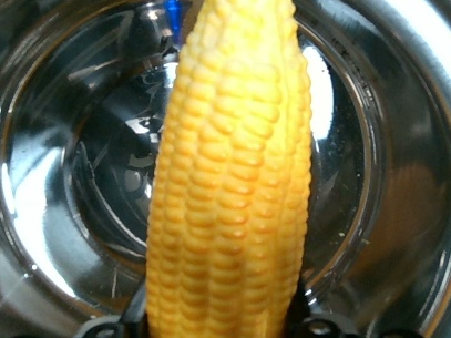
The lateral and vertical move bringing the gripper in line with the corn is one centimetre to the right and six centimetres up.
